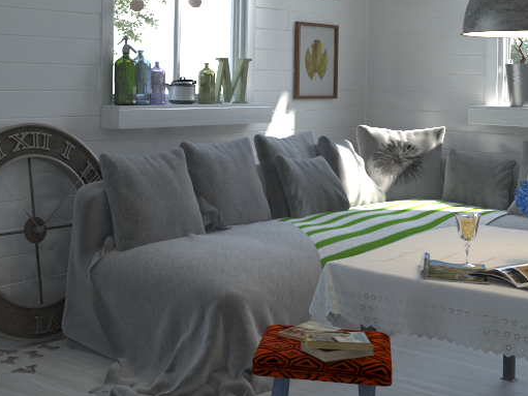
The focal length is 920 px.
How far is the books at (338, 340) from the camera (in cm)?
282.4
